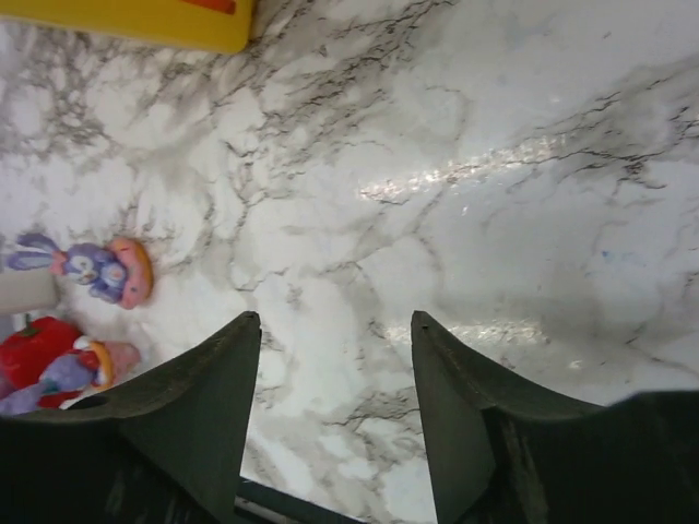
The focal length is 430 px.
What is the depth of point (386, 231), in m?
0.221
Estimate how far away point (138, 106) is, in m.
0.336
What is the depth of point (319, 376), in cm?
26.5
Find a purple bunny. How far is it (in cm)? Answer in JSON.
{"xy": [89, 264], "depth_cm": 34.4}
